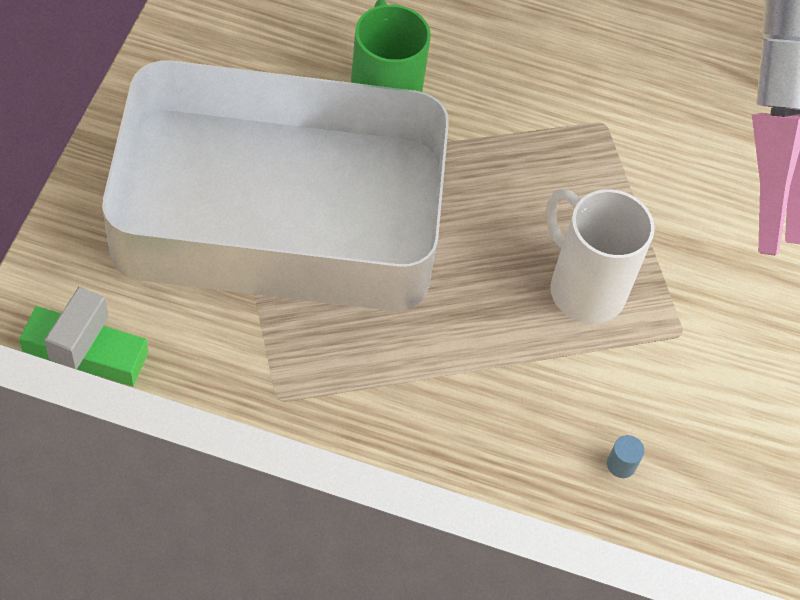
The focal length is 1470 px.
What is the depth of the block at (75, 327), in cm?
132.7
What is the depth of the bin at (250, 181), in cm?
137.7
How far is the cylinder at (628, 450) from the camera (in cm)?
129.5
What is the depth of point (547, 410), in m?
1.32
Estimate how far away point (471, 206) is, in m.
1.43
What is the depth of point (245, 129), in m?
1.45
